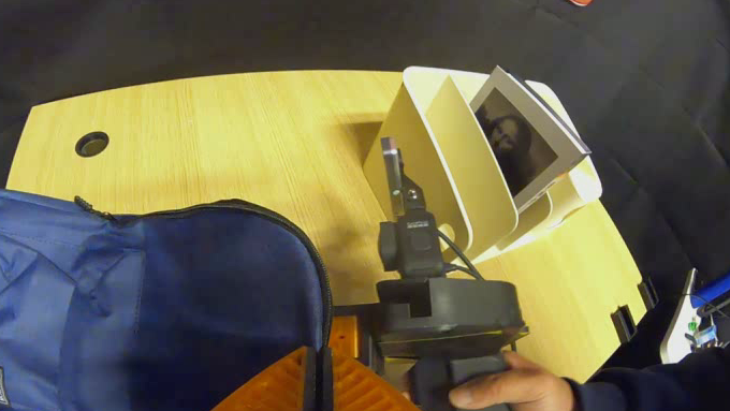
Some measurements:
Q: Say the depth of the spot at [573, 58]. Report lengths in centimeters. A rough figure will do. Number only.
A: 76
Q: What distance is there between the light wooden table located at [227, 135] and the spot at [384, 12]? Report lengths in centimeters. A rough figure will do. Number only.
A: 37
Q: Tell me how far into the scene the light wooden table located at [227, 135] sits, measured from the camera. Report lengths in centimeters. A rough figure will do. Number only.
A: 48
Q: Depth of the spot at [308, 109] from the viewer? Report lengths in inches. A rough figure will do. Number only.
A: 23
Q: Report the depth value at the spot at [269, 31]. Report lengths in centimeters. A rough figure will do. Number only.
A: 49
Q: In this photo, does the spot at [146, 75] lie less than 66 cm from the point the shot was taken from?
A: yep
